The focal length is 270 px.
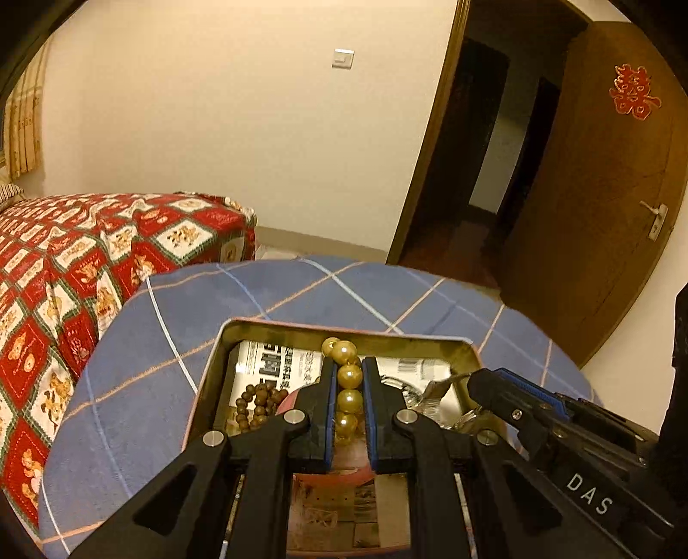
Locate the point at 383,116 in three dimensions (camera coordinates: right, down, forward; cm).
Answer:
(16.6, -80.9, 98.5)

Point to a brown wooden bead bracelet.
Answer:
(255, 405)

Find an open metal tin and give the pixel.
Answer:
[344,332]

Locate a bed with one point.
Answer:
(65, 275)

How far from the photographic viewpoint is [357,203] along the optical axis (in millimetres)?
1270

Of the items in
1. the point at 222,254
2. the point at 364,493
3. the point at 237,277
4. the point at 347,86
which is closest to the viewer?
the point at 364,493

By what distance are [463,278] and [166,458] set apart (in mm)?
1776

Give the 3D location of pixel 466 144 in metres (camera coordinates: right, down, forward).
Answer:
(1.294, -1.633, 2.296)

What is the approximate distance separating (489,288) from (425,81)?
1.325 metres

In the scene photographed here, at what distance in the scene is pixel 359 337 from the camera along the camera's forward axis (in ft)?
0.644

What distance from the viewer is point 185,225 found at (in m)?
0.352

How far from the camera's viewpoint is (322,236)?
139.4 centimetres

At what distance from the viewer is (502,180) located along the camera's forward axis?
249.6 cm

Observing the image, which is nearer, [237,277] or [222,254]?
[237,277]

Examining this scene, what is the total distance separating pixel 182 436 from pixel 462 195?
3.194 m

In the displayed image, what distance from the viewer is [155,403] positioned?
0.147 metres

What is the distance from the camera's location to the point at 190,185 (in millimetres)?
1195

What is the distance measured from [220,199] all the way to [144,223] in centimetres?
19.0

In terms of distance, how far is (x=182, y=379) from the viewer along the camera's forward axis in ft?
0.559

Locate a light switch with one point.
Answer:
(343, 58)

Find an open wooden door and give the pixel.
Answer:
(602, 181)

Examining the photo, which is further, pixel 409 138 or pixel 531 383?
pixel 409 138
